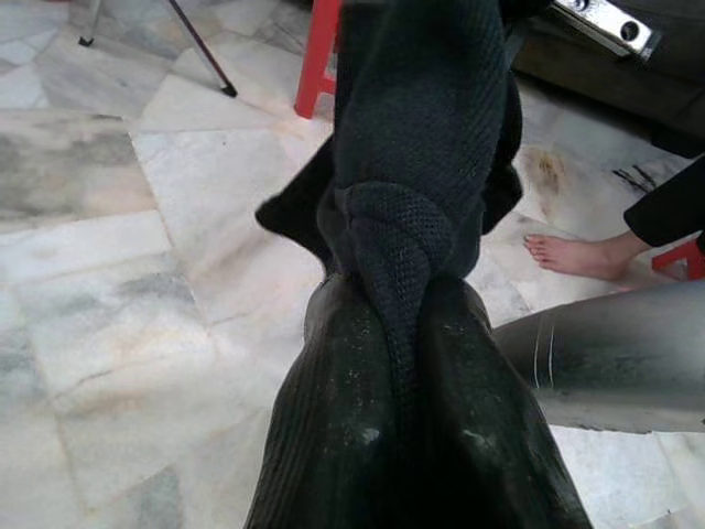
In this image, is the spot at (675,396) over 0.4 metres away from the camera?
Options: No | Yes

No

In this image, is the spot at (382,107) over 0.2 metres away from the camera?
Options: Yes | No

No

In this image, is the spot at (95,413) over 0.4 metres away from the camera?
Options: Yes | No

Yes

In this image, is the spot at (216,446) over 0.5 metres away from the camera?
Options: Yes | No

Yes

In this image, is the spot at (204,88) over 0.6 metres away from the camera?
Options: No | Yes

Yes

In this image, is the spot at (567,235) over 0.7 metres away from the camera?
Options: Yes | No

Yes

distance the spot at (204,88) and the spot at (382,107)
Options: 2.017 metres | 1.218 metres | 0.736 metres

1.218 metres

